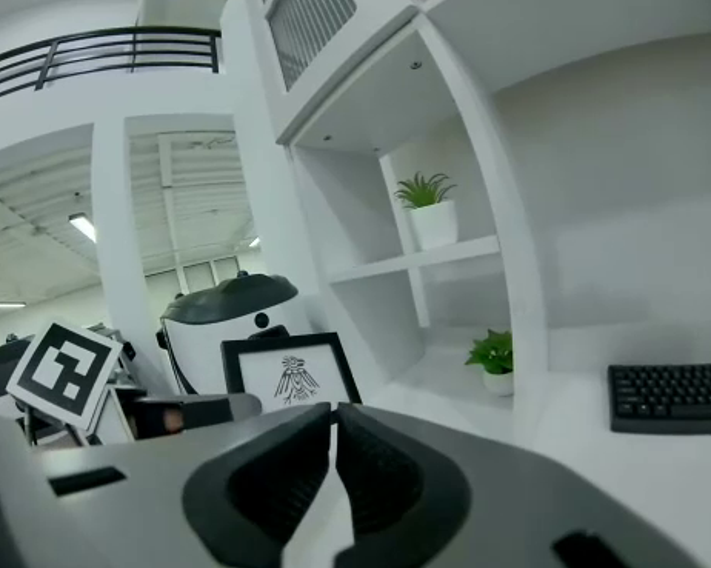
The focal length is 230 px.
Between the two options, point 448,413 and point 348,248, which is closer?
point 448,413

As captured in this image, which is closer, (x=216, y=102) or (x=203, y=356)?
(x=203, y=356)

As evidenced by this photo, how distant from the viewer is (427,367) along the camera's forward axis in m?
0.473

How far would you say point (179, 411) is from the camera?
12.5 cm

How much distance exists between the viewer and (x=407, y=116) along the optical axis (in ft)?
1.131

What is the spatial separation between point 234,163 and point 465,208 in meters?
2.912

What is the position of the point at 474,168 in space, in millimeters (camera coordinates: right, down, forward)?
(236, -226, 411)

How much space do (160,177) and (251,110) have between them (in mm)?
1756

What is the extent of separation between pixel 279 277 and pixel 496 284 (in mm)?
736

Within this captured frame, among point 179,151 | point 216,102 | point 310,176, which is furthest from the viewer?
point 179,151

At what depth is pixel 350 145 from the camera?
1.336 feet

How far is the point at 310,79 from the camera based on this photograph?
0.269m

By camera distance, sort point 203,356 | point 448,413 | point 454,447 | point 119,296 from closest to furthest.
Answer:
point 454,447
point 448,413
point 203,356
point 119,296

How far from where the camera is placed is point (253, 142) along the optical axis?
1222mm

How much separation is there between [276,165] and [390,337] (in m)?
1.037

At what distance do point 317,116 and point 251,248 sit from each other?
5284 mm

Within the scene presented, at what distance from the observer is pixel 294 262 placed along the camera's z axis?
1.133 meters

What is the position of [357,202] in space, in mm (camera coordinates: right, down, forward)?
(6, -158, 438)

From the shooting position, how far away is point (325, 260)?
1.241ft

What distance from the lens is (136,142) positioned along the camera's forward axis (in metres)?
1.354

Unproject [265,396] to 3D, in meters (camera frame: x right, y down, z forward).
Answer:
(-0.090, 0.114, 0.209)

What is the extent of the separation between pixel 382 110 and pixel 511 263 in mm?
299

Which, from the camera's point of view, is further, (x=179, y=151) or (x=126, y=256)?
(x=179, y=151)
